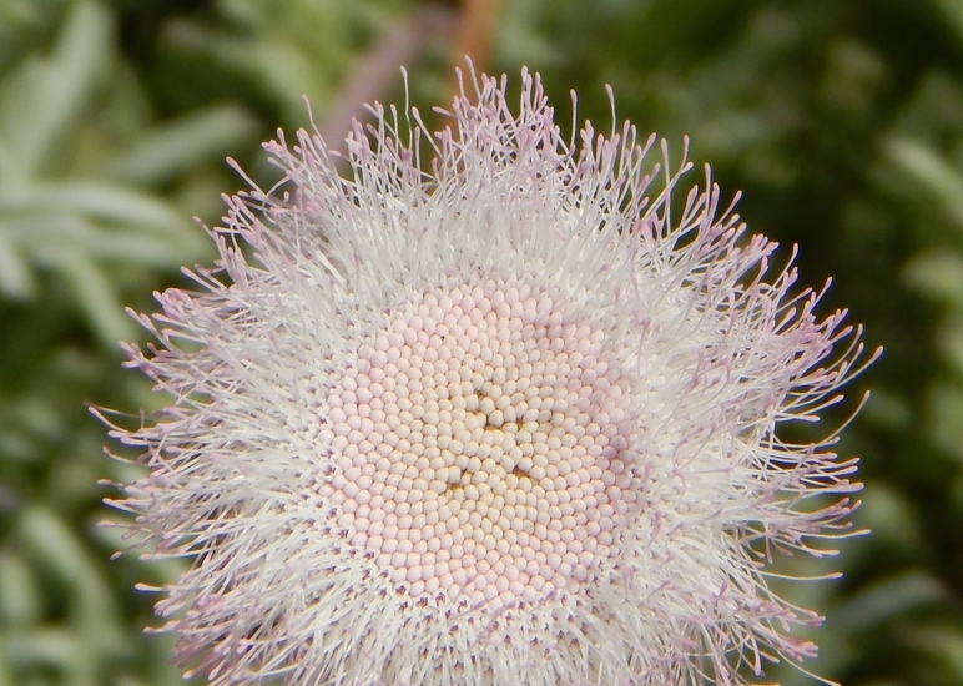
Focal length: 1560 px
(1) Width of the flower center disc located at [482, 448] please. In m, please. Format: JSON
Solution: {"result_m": 0.017}
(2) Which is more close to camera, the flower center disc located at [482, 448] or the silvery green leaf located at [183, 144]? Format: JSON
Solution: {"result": "flower center disc"}
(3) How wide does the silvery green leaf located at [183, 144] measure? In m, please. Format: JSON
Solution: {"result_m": 0.004}
